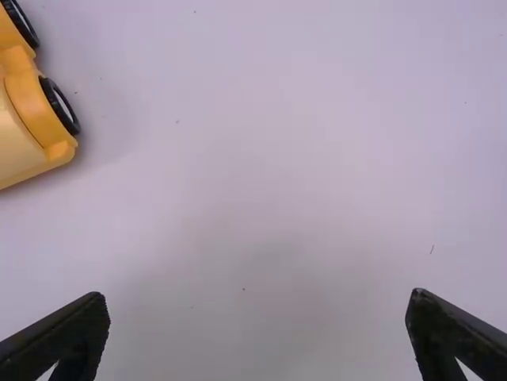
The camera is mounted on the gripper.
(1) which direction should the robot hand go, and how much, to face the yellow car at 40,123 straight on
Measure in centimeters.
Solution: 9.1 centimetres left, 4.3 centimetres up.
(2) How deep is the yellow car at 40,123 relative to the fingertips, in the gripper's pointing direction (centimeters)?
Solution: About 5.8 centimetres.
